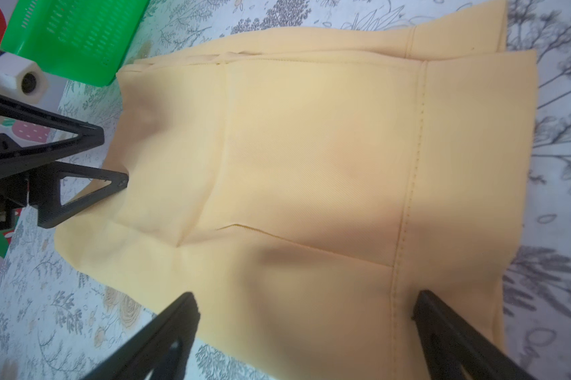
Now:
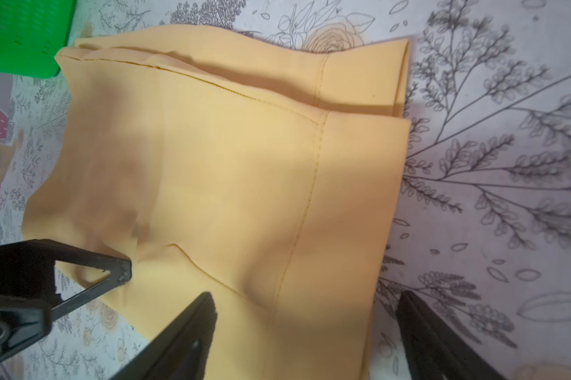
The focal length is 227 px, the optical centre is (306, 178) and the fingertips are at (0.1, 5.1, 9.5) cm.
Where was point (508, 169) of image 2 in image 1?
out of view
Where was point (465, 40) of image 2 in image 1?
[533, 30]
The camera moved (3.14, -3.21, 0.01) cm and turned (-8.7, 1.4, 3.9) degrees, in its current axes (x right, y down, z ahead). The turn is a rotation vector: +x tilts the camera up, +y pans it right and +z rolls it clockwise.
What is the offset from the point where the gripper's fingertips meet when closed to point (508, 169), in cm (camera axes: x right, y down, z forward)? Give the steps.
In image 1: out of view, so can't triangulate
Estimated depth ≈ 8.9 cm
Right of the camera = (x - centre x) * depth / focal length = (508 - 306) * 8.9 / 227 = 7.9 cm
Down from the camera = (y - centre y) * depth / focal length = (169 - 178) * 8.9 / 227 = -0.4 cm
From the fingertips = (right, down, depth) - fingertips = (7.9, -0.4, 8.9) - (0.1, 5.1, 9.5) = (7.8, -5.5, -0.6) cm
Between the fingers? no
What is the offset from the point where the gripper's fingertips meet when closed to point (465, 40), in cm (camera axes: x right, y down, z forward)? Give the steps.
In image 1: (533, 30)
Lens distortion: small
Corrected for the turn = (533, 30) rotated by (8.7, -1.4, -3.9) degrees = (537, -38)
Disparity in y = -38 - 40 = -78 px
Pixels from centre = -38 - 178 = -216 px
Depth = (focal length * move down - pixels from centre * move ahead) / disparity = (227 * (-3.21) - (-216) * 0.01) / (-78) = (-728.67 - (-2.16)) / (-78) = -726.51 / (-78) = 9.3 cm
Right of the camera ≈ 6.5 cm
Down from the camera ≈ -5.3 cm
From the fingertips = (right, down, depth) - fingertips = (6.5, -5.3, 9.3) - (0.1, 5.1, 9.5) = (6.4, -10.4, -0.2) cm
Between the fingers? no
